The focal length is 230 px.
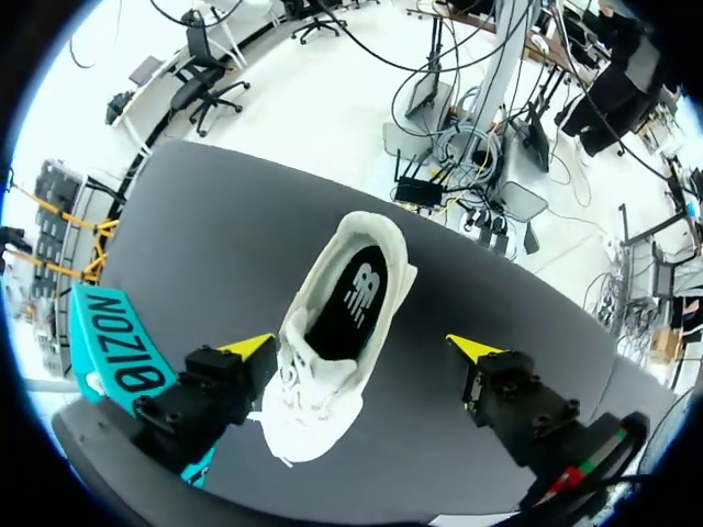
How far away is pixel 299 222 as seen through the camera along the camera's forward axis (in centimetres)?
29.6

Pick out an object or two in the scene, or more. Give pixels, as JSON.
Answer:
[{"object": "sneaker", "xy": [342, 351]}]

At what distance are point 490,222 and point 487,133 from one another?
15.27 inches

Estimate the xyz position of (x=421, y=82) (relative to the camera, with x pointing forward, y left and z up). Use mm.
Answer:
(802, -296, 802)

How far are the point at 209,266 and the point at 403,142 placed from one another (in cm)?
87.5

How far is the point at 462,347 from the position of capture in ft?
0.30

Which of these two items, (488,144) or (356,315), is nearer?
(356,315)

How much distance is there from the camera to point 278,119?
137.8 centimetres

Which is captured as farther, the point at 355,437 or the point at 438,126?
the point at 438,126

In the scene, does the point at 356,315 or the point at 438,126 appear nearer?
the point at 356,315

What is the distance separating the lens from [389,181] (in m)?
1.01

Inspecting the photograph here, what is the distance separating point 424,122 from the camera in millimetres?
786

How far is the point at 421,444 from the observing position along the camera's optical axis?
8.43 inches

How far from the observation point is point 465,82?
1285 mm

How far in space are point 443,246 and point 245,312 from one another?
0.27 m

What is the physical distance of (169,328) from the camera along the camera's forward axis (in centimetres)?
29.0

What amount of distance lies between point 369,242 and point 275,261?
5.82 inches

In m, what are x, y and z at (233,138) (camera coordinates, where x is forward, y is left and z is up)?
(1.411, 0.936, 0.911)
